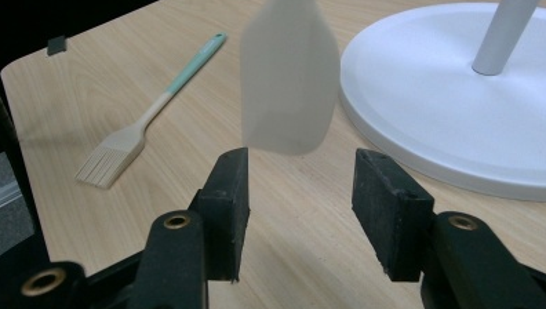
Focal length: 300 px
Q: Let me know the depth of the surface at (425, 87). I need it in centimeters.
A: 20.8cm
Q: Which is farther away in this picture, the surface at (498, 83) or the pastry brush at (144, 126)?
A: the pastry brush at (144, 126)
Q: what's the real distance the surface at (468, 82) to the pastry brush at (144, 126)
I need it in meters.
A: 0.241m
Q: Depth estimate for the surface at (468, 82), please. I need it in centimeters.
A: 20.5cm
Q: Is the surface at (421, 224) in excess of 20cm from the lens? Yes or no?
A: no
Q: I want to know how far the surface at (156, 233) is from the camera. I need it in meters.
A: 0.065m
